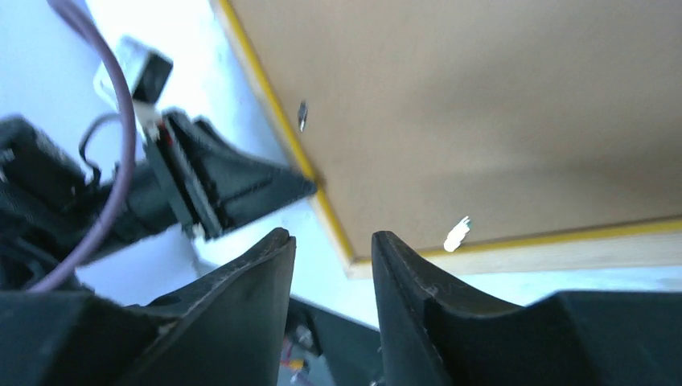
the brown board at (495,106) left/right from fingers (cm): 8.0 to the right
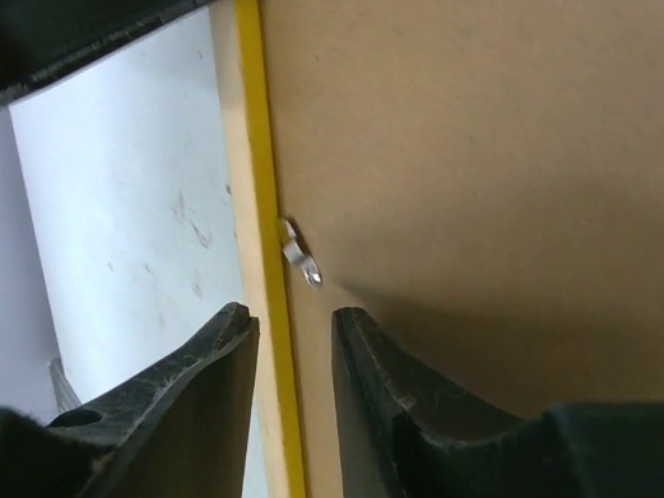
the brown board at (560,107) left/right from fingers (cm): 4.8 to the right
